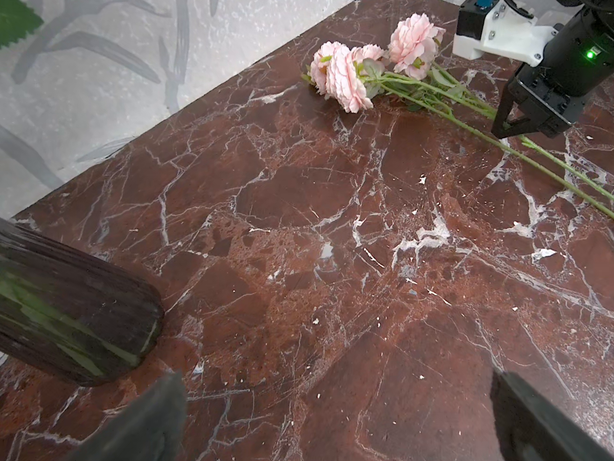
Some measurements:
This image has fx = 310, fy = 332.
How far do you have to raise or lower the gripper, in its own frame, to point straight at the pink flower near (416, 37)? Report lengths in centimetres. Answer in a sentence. The gripper's vertical error to the pink flower near (416, 37), expressed in its own frame, is 9.4 cm up.
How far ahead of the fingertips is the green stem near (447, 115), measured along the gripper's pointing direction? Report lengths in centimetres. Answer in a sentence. Along where the gripper points, the separation between its tips and the green stem near (447, 115) is 41.3 cm.
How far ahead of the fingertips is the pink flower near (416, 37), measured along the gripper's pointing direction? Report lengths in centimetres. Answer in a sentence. Along where the gripper points, the separation between its tips and the pink flower near (416, 37) is 40.5 cm.
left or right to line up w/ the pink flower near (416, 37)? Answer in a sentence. In the photo, the pink flower near (416, 37) is found to the right of the gripper.
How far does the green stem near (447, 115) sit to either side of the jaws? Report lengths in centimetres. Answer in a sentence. The lateral offset of the green stem near (447, 115) from the gripper fingertips is 16.2 cm to the right.
